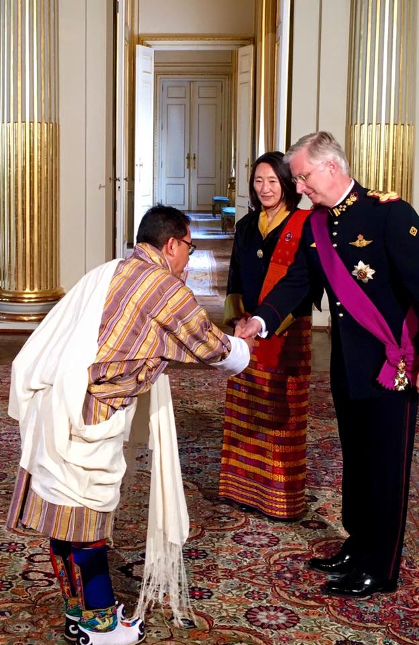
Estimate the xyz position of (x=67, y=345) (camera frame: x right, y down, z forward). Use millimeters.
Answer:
(-398, 65, 2465)

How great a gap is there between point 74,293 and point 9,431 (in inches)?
105

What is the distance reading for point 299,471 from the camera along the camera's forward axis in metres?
3.88

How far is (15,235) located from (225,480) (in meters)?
4.44

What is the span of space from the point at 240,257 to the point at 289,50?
4.89 meters

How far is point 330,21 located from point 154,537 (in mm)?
6477

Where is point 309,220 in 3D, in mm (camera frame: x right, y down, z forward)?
(374, -384, 3293)

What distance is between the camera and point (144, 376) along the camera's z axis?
100 inches

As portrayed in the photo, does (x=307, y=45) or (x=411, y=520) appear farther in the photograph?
(x=307, y=45)

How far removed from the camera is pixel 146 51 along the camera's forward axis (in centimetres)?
1234

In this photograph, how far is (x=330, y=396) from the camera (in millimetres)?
5988

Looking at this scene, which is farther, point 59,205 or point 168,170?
point 168,170

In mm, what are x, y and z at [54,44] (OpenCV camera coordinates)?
(-1387, -2484, 7844)

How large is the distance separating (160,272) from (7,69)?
577cm

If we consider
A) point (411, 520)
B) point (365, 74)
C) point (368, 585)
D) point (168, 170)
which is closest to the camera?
point (368, 585)

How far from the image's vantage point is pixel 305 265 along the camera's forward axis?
346cm

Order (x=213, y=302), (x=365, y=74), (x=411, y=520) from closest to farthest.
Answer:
(x=411, y=520) < (x=365, y=74) < (x=213, y=302)

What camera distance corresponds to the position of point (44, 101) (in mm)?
7758

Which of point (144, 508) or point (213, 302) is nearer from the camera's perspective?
point (144, 508)

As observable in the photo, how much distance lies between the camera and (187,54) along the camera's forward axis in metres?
19.5

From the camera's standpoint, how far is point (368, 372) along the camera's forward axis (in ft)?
9.96

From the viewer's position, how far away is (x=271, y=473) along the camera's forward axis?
3887 mm

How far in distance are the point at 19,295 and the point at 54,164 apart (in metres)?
1.22
